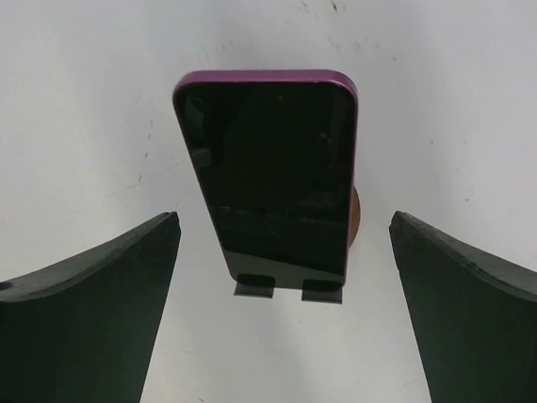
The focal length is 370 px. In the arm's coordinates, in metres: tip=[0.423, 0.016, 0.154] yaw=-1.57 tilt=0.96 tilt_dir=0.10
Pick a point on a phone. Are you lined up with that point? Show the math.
Phone: at (268, 135)
Going straight down, the gripper lands at: (292, 218)
Offset right in the picture ≈ -0.004 m
Offset up in the picture ≈ 0.034 m
Picture right, in the arm's axes = (cos(yaw), sin(yaw)) = (cos(-1.57), sin(-1.57)) = (0.001, -1.000)
Picture up, in the arm's axes = (-sin(yaw), cos(yaw)) = (1.000, 0.001)
Move = offset right * picture right + offset up * picture up = -0.004 * (0.001, -1.000) + 0.034 * (1.000, 0.001) = (0.034, 0.004) m
Target = tip + move = (0.423, 0.016) + (0.034, 0.004) = (0.457, 0.020) m
Distance to move = sqrt(0.034^2 + 0.004^2) = 0.034 m
Lined up (within 0.02 m)? 0.034 >= 0.02, so no
